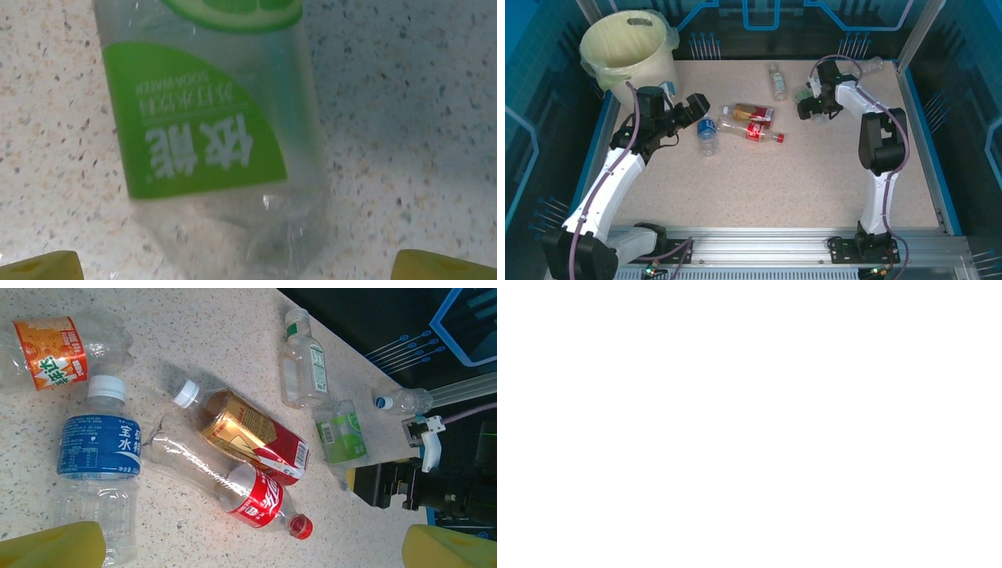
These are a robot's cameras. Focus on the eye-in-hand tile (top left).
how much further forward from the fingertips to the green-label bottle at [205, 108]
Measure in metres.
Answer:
0.005 metres
